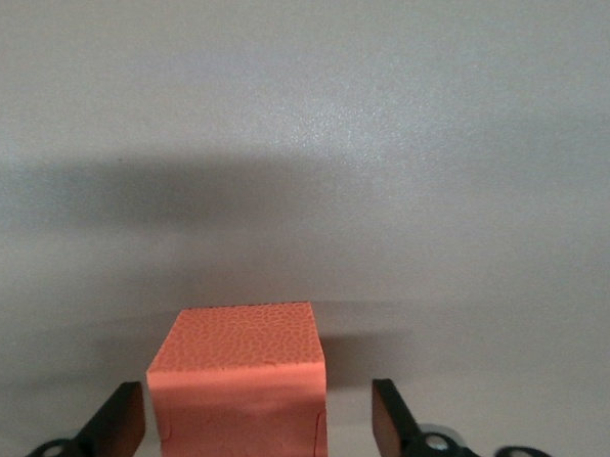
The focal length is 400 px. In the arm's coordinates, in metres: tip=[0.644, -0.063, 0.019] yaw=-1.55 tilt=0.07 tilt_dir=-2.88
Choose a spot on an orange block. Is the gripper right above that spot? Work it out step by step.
Orange block: pixel (238, 394)
Where the gripper would land: (259, 390)
Error right in the picture ≈ -0.005 m
Error up in the picture ≈ 0.018 m
Picture right, in the arm's axes = (cos(yaw), sin(yaw)) = (cos(-1.55), sin(-1.55)) = (0.021, -1.000)
Picture up, in the arm's axes = (-sin(yaw), cos(yaw)) = (1.000, 0.021)
Move = error right * picture right + error up * picture up = -0.005 * (0.021, -1.000) + 0.018 * (1.000, 0.021) = (0.018, 0.005) m
Target = tip + move = (0.644, -0.063) + (0.018, 0.005) = (0.662, -0.058) m
Length of the move = sqrt(0.018^2 + 0.005^2) = 0.019 m
Lined up (within 0.02 m)? 0.019 < 0.02, so yes
